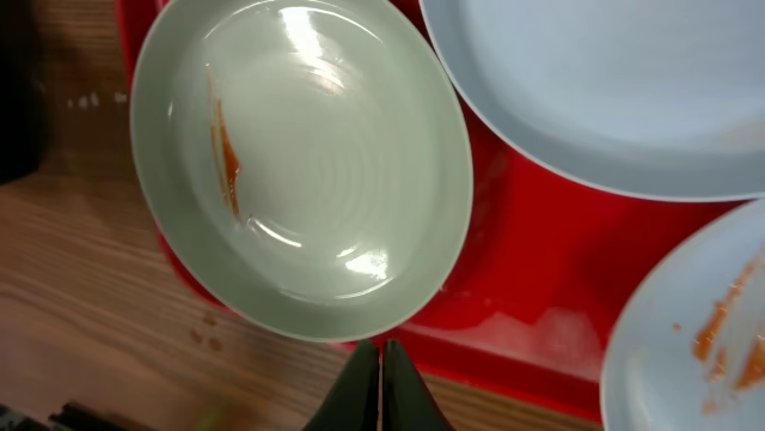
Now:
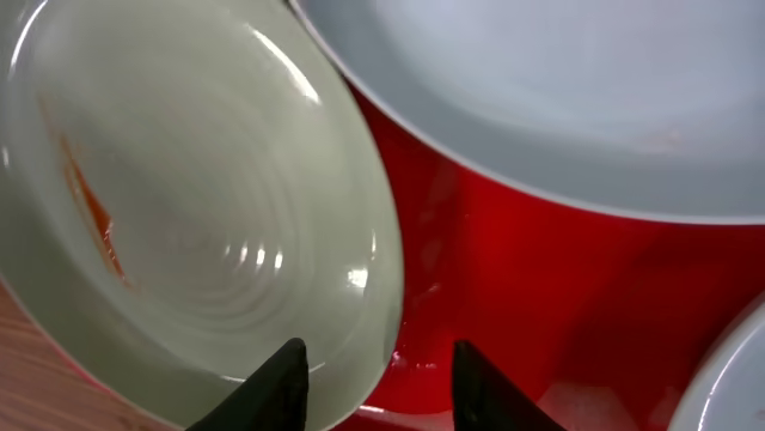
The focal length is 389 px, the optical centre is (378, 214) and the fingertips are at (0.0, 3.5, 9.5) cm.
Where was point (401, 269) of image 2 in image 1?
[470, 208]
